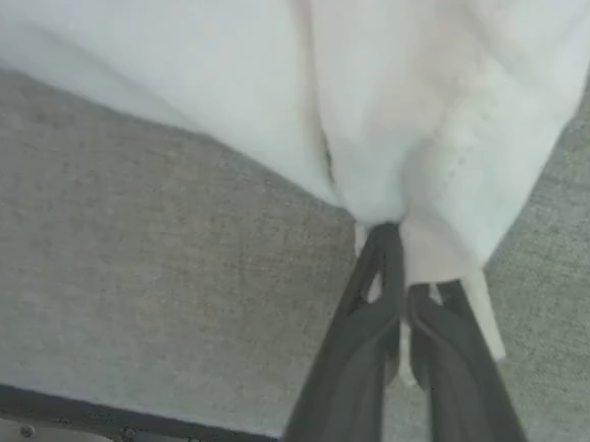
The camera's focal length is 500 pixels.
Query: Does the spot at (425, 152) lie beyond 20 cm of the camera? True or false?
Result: False
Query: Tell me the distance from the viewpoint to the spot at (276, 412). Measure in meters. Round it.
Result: 0.12 m
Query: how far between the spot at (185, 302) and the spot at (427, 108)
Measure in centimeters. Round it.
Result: 7 cm
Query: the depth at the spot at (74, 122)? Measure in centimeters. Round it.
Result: 10 cm
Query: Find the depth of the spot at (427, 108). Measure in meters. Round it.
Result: 0.08 m
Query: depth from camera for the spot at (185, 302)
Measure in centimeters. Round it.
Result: 11 cm
